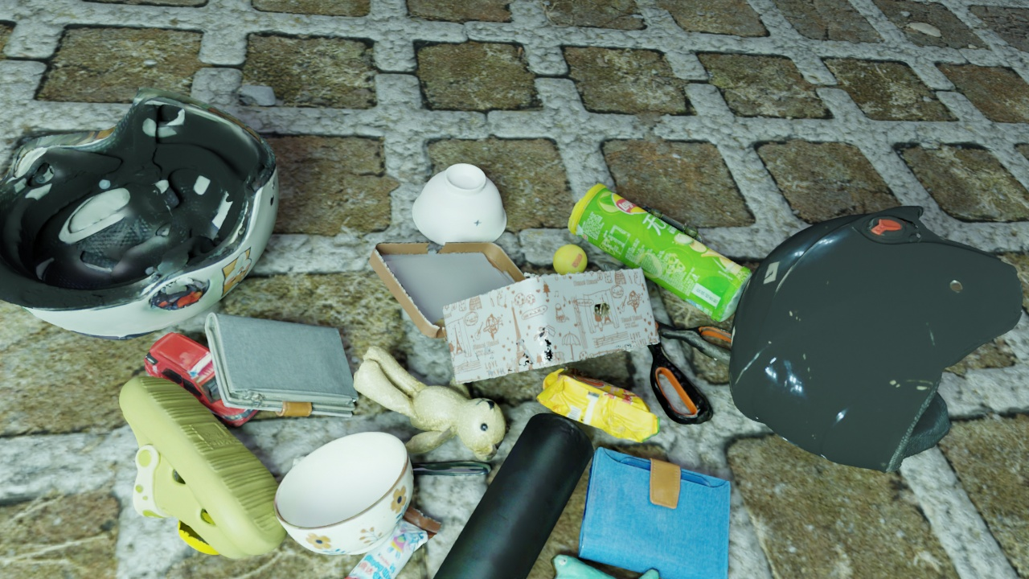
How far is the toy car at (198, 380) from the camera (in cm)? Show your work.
Edges: (151, 345), (256, 412)
Physical size across the line of sight: about 11.6 cm
Size in the image = sqrt((256 - 151)^2 + (412 - 345)^2) = 125 px
Focal length: about 740 px
Depth = focal length * physical size / size in the image = 740 * 11.6 / 125 = 68.7 cm
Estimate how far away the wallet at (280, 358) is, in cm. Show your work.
Edges: (211, 358), (352, 376)
Physical size across the line of sight: about 13.3 cm
Size in the image = sqrt((352 - 211)^2 + (376 - 358)^2) = 142 px
Depth = focal length * physical size / size in the image = 740 * 13.3 / 142 = 69.3 cm
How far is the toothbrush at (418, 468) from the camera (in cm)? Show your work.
Edges: (293, 463), (491, 470)
Physical size across the line of sight: about 18.1 cm
Size in the image = sqrt((491 - 293)^2 + (470 - 463)^2) = 198 px
Depth = focal length * physical size / size in the image = 740 * 18.1 / 198 = 67.6 cm
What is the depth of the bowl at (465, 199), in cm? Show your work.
Edges: (412, 215), (506, 216)
Physical size across the line of sight: about 11.5 cm
Size in the image = sqrt((506 - 412)^2 + (216 - 215)^2) = 94 px
Depth = focal length * physical size / size in the image = 740 * 11.5 / 94 = 90.5 cm
